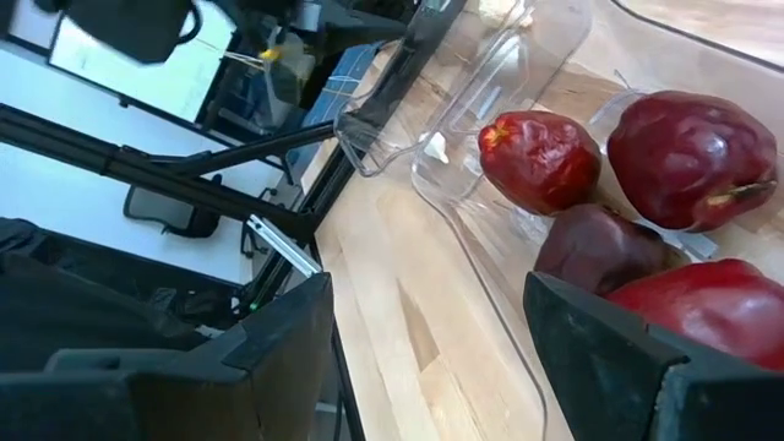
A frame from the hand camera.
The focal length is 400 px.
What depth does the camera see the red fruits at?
10.2 inches.
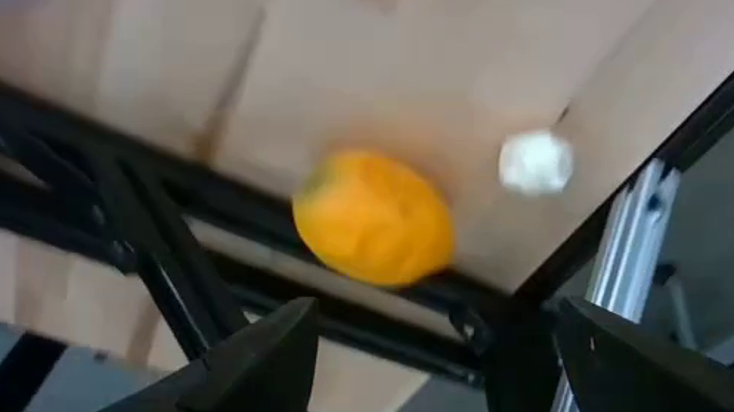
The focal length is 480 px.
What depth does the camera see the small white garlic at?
8.4 inches.
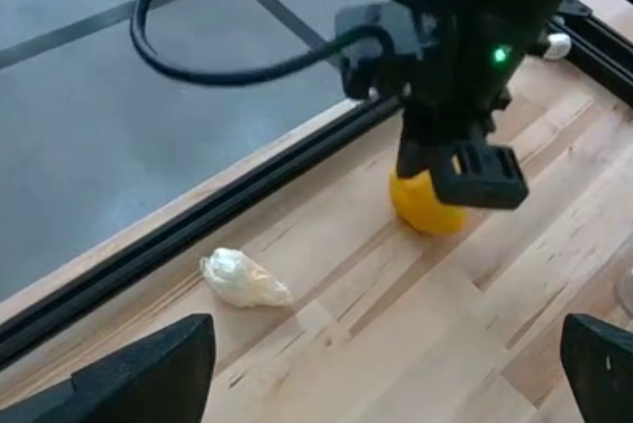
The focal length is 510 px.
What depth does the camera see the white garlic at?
14.3 inches.
